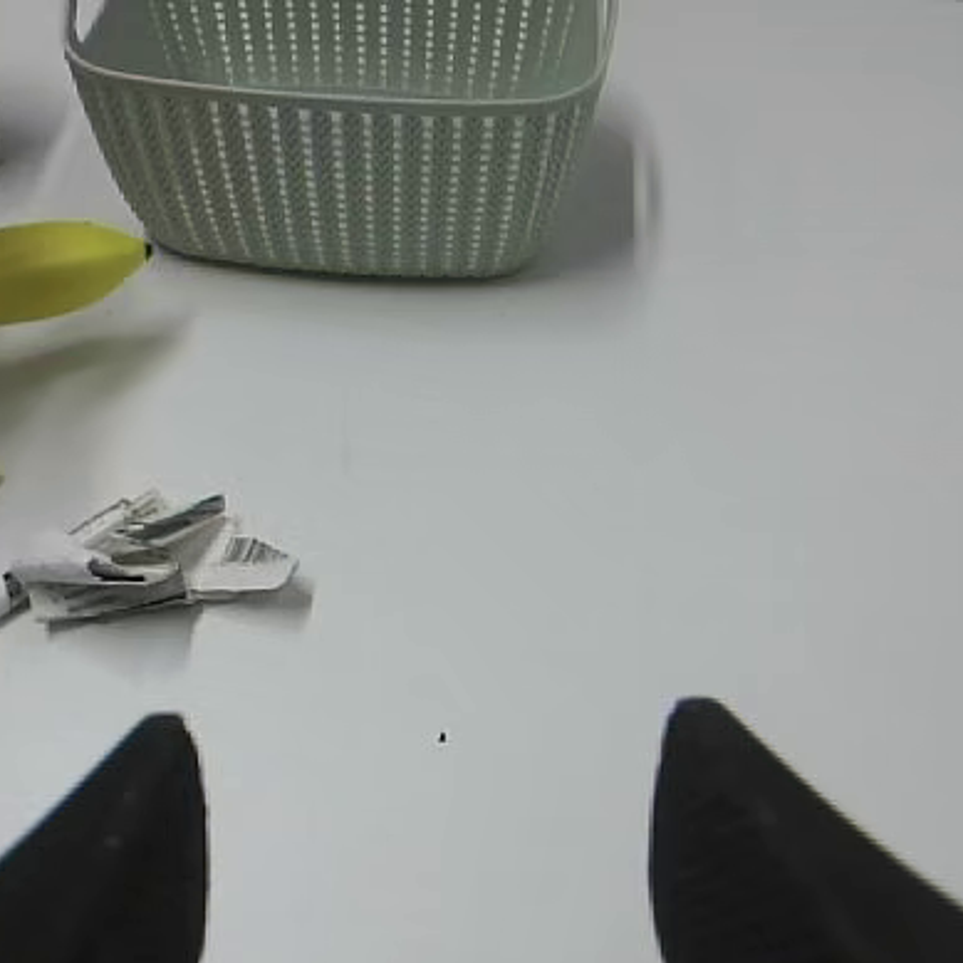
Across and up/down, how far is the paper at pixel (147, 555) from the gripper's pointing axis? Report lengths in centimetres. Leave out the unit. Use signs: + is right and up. [-9.2, -10.0]
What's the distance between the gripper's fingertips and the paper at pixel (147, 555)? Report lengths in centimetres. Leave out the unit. 30.9
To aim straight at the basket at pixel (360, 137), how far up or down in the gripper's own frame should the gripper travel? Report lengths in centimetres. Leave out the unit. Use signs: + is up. 2.6
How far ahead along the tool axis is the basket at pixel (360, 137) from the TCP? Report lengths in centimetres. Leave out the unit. 36.6
